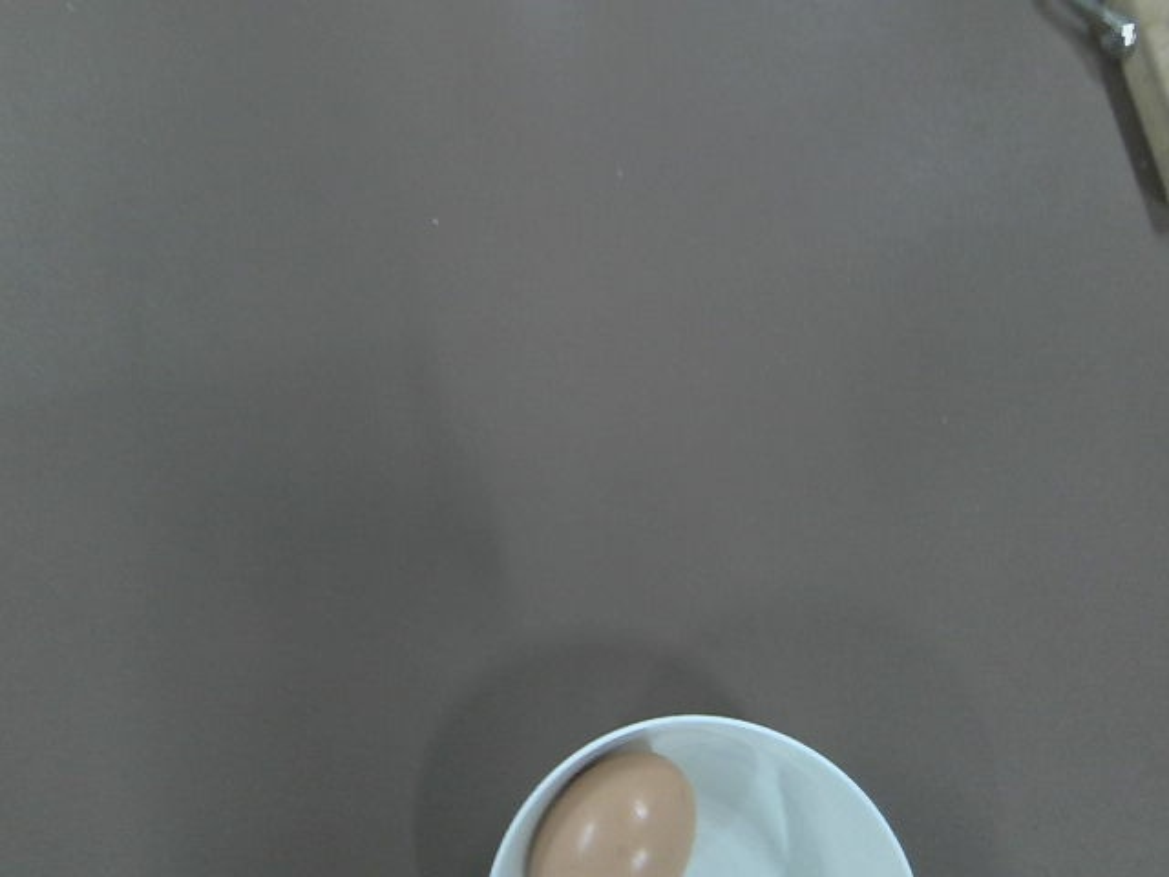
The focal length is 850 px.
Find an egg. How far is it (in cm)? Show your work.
Position in the image: (623, 817)
Endpoints: (545, 814), (695, 814)
Size in the image = 695 - 545 = 150 px
True size ≈ 4.4 cm
Depth = focal length * true size / size in the image = 850 * 4.4 / 150 = 24.9 cm
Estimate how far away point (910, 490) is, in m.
0.29
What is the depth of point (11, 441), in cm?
31.2
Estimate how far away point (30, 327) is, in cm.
31.8
